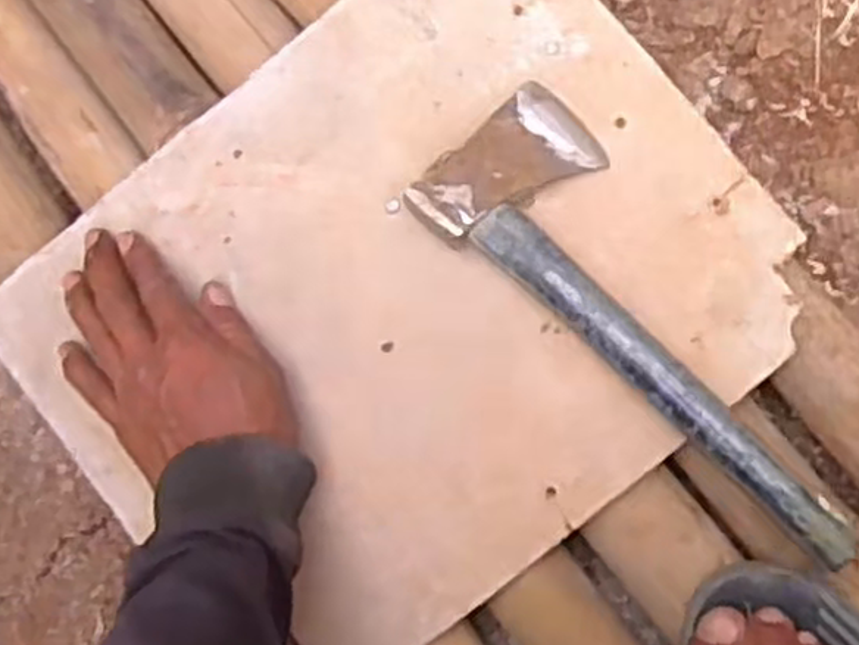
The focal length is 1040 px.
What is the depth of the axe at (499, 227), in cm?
50.4
